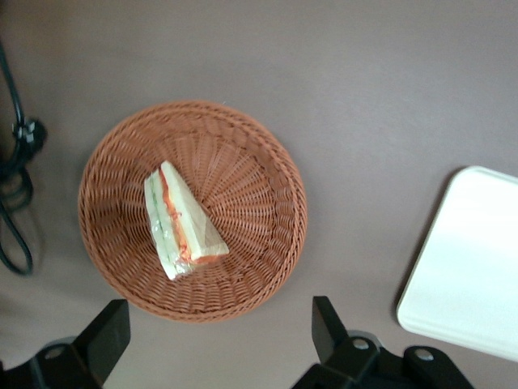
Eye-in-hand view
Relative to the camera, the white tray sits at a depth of 0.476 m.
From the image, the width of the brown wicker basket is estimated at 0.288 m.
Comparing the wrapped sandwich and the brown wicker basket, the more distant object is the brown wicker basket.
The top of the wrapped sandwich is 0.125 m above the table.
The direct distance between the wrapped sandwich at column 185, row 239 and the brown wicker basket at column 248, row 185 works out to 0.126 m.
